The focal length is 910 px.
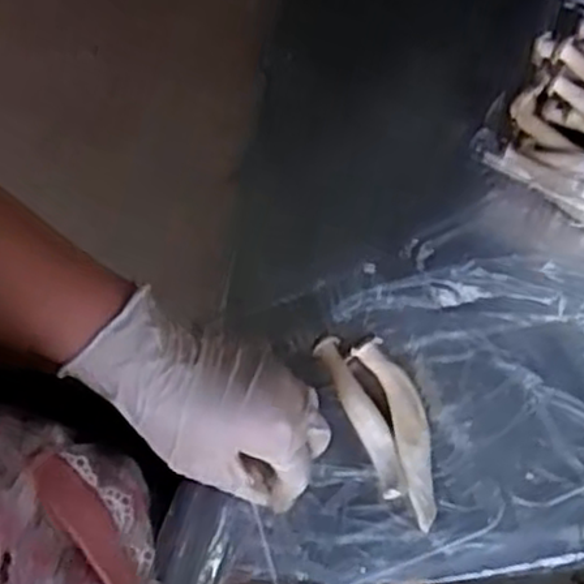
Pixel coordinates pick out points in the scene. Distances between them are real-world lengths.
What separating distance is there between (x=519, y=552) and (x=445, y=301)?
156 mm

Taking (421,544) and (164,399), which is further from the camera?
(421,544)

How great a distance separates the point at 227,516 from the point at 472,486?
0.142 m

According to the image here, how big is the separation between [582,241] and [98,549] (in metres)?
0.347

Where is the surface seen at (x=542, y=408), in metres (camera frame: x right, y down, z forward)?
(0.151, 0.070, 0.535)

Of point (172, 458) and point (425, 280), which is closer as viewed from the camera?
point (172, 458)

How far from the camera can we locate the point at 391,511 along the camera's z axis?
527 mm

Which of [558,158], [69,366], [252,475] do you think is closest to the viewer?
[69,366]

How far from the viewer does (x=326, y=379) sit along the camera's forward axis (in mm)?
558

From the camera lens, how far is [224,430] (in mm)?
455

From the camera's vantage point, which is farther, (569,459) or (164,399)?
(569,459)

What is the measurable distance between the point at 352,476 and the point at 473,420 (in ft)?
0.261

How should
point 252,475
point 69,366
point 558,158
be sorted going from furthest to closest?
1. point 558,158
2. point 252,475
3. point 69,366

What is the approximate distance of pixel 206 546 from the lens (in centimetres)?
51.7

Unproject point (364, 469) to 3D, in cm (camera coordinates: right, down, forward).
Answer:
(4.3, 10.6, 53.6)

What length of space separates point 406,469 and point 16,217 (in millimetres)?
247

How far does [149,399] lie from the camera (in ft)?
1.464

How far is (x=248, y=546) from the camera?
0.520 meters

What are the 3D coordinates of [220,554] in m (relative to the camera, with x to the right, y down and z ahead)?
(-0.041, 0.150, 0.518)

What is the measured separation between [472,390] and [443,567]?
4.19 inches

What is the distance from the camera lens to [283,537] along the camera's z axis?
20.55 inches

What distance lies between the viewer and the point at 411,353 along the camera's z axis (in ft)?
1.816

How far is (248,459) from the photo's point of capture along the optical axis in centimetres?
48.1
